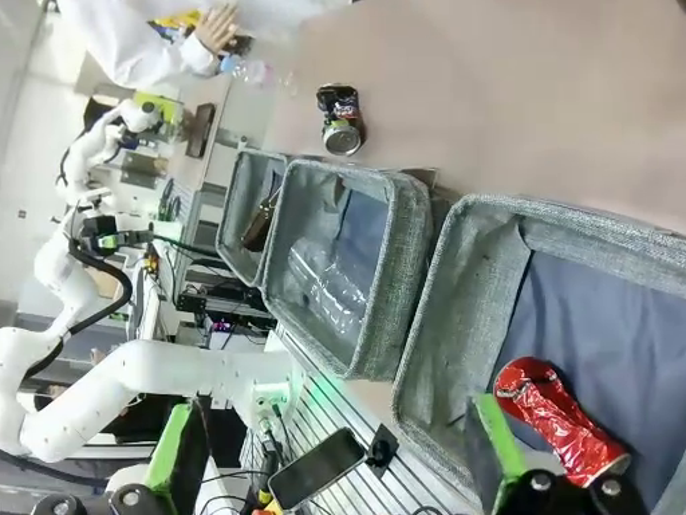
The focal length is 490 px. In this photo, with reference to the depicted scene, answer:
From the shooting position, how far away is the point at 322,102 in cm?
76.5

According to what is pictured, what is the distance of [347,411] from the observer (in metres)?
0.880

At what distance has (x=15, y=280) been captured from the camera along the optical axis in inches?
190.94

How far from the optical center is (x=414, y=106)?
63.3 cm

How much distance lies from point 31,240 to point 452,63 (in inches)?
225.80

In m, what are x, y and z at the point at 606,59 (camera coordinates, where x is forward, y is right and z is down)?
(0.379, 0.244, -0.185)

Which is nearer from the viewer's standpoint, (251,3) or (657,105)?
(657,105)

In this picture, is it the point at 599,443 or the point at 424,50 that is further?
the point at 424,50

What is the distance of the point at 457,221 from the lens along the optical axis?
0.415 m

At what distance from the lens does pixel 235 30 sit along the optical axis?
1057 mm

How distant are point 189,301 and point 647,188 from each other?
8.394ft

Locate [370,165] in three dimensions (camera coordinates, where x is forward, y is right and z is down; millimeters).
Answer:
(705, 41, -135)

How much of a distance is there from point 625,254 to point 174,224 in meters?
2.316

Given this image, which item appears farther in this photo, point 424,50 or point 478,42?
point 424,50

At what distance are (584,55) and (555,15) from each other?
71mm

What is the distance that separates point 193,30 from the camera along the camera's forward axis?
1.095 metres

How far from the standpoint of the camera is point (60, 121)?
4.858 metres

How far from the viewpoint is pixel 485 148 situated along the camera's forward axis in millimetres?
506

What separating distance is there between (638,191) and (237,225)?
818 mm

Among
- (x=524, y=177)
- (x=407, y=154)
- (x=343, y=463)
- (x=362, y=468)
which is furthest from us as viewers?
(x=362, y=468)

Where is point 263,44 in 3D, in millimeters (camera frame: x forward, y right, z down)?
(1228, -212, -582)

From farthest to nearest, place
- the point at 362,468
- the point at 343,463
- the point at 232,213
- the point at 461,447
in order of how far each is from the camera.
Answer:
the point at 232,213, the point at 362,468, the point at 343,463, the point at 461,447

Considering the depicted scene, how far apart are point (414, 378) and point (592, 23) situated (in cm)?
39.1
